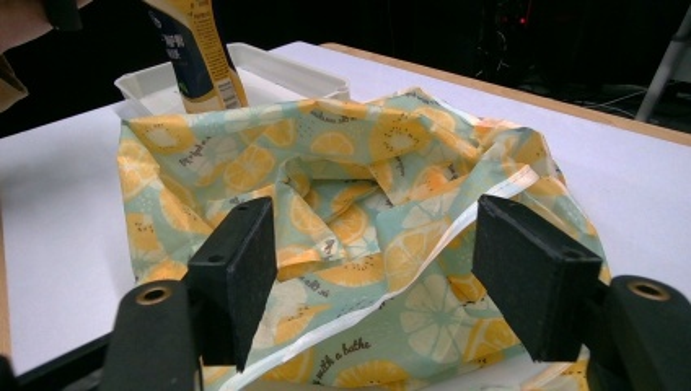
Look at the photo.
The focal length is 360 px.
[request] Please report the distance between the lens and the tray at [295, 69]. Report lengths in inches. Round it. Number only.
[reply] 20
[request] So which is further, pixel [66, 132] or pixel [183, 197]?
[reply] pixel [66, 132]
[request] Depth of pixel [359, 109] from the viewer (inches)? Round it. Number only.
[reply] 10
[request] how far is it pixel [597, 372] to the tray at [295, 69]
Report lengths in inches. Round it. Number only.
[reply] 19
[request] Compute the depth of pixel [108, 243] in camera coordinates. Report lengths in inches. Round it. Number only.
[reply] 12
